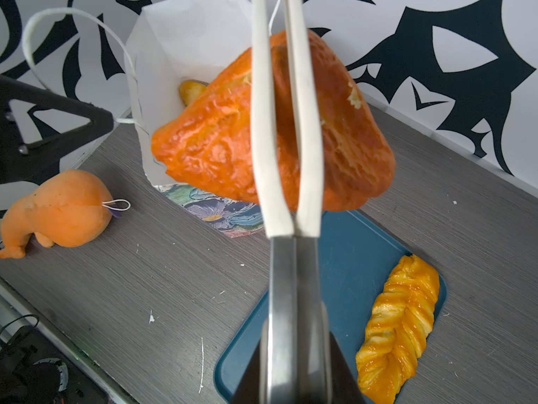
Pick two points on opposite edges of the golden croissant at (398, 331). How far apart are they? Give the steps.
True size: about 9.3 cm
Edges: (369, 321), (425, 342)
Apparent size = sqrt((425 - 369)^2 + (342 - 321)^2) = 60 px
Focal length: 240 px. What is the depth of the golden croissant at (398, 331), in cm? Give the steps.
Depth = focal length * true size / apparent size = 240 * 9.3 / 60 = 37.2 cm
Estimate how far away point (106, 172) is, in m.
0.50
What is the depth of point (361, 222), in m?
0.47
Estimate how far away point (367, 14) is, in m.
0.45
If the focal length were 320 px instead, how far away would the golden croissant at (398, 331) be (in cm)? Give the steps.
Depth = focal length * true size / apparent size = 320 * 9.3 / 60 = 49.6 cm
